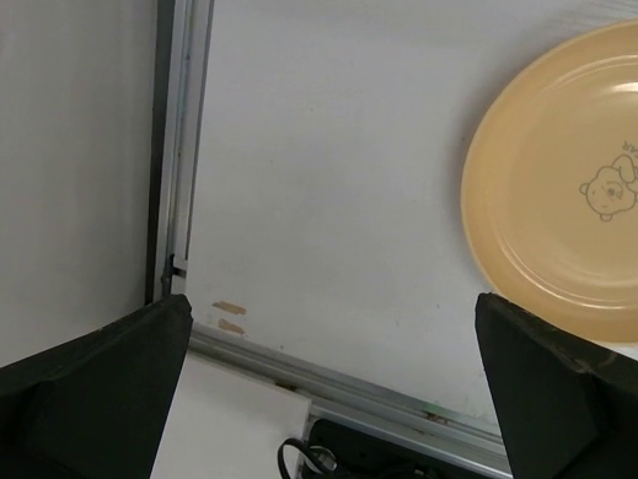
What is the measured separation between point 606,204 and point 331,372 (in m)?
0.25

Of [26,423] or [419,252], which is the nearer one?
[26,423]

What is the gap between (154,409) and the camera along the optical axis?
12.6 centimetres

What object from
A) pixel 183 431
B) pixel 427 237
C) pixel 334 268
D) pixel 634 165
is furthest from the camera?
pixel 183 431

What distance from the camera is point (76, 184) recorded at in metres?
0.39

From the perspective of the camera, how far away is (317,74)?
1.131ft

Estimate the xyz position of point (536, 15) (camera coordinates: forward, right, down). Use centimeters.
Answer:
(29.0, 13.4, -13.8)

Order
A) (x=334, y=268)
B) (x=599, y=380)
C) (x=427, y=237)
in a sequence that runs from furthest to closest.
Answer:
1. (x=334, y=268)
2. (x=427, y=237)
3. (x=599, y=380)

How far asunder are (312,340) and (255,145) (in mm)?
166

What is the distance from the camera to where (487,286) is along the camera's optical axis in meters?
0.34

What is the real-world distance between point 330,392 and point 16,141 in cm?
30.1

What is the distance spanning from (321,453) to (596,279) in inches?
10.94

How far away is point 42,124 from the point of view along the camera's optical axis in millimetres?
349

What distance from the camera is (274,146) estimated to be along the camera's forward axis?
37.0 centimetres

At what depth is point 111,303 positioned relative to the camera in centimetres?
47.1

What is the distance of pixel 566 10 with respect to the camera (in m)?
0.28

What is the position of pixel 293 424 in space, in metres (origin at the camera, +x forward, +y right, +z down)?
(0.429, -0.023, 0.166)

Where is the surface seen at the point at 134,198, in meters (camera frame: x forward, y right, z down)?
(0.456, -0.170, -0.038)

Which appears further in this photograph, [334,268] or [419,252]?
[334,268]

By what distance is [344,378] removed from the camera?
0.41 metres

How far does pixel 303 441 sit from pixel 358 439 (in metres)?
0.05

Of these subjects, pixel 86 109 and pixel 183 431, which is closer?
pixel 86 109

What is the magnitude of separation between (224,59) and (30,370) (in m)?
0.32
